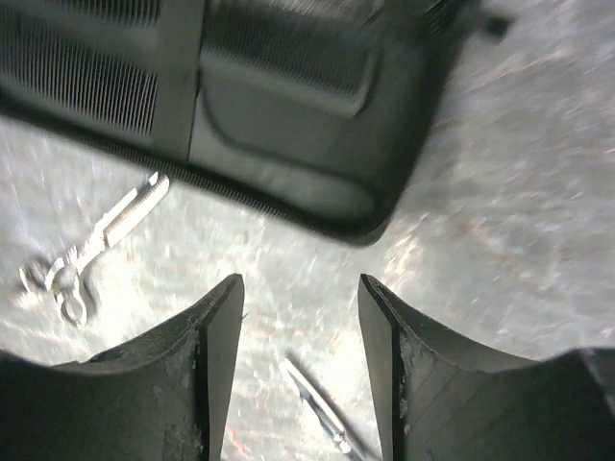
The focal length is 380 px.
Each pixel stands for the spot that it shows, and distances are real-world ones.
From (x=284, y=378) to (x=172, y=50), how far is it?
0.193 m

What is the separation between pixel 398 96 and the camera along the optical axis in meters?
0.145

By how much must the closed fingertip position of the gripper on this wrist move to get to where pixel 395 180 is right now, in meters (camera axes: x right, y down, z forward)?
(0.039, -0.042, 0.006)

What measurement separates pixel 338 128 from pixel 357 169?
0.019 metres

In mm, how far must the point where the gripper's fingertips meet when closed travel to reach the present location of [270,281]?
63

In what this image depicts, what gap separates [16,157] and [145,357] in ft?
0.701

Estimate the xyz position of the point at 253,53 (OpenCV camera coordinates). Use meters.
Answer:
(-0.021, -0.073, 0.153)

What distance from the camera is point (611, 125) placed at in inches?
5.49

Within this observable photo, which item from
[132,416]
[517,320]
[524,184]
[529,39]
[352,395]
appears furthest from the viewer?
[352,395]

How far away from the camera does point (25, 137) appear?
21.3 cm

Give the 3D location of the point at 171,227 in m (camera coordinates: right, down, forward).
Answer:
(-0.076, -0.002, 0.212)

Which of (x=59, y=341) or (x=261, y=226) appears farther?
(x=59, y=341)

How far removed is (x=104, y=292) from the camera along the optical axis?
0.814 feet

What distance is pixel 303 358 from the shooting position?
22.6cm

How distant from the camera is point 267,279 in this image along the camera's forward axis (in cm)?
20.9

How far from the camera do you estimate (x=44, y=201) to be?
0.229 m

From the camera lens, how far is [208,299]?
117 mm

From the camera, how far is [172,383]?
6.9 centimetres

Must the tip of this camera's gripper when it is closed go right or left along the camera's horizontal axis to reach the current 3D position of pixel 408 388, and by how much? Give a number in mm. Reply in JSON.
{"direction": "right", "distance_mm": 24}

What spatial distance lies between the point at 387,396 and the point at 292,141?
10.8 centimetres

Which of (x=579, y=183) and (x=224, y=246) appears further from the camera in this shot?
(x=224, y=246)

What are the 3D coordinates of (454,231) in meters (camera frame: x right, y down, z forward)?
(0.068, 0.000, 0.171)

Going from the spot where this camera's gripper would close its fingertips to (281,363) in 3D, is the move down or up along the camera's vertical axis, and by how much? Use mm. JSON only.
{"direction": "down", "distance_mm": 61}

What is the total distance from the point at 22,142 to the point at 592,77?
27.9cm

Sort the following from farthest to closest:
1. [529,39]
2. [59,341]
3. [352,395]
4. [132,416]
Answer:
[59,341], [352,395], [529,39], [132,416]

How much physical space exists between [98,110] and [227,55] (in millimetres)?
73

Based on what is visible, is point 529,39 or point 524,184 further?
point 524,184
